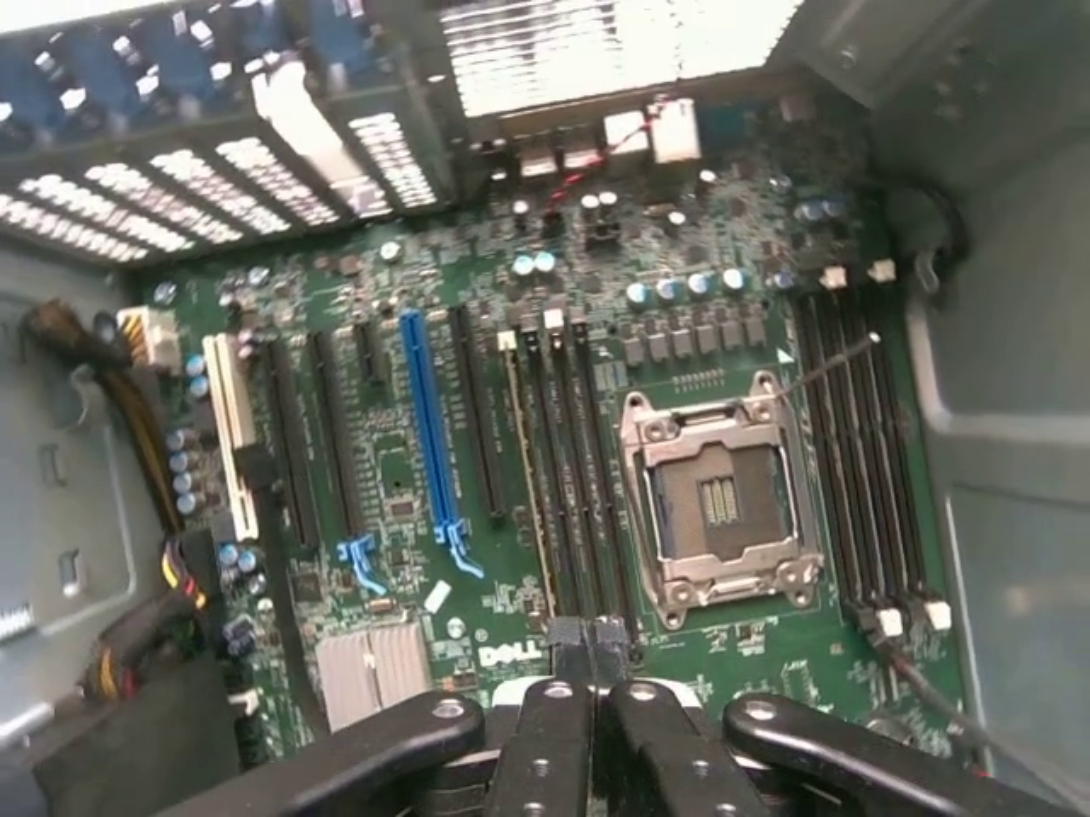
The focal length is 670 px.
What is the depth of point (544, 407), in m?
0.284
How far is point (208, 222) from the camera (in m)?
0.255
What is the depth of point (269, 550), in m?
0.281
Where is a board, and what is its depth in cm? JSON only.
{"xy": [746, 222], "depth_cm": 28.8}
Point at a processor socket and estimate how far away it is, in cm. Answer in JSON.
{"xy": [724, 528], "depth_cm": 28.5}
